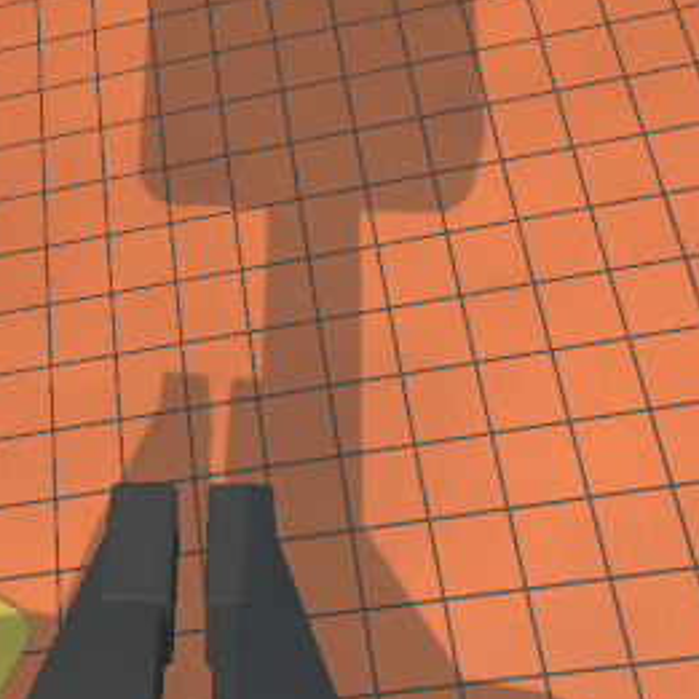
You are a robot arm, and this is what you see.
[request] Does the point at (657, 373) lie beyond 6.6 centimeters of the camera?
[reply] yep
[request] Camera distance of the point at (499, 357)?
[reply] 13.3 centimeters
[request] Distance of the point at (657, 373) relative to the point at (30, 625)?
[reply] 9.5 centimeters
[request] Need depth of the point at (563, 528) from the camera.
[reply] 12.4 centimeters
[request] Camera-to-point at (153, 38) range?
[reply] 15.8 centimeters
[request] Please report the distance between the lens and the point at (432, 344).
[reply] 13.5 centimeters
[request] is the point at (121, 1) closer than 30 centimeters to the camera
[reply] yep
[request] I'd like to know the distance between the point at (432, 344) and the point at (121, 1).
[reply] 8.7 centimeters
